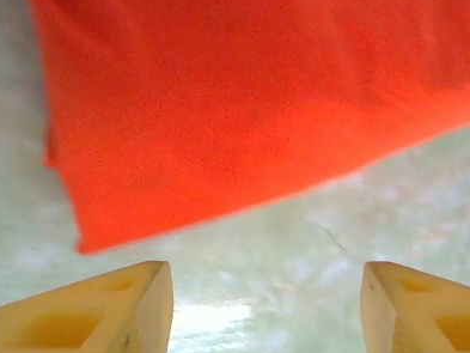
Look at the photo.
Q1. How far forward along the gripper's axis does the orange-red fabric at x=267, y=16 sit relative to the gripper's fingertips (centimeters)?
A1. Roughly 10.8 centimeters ahead of the tips.

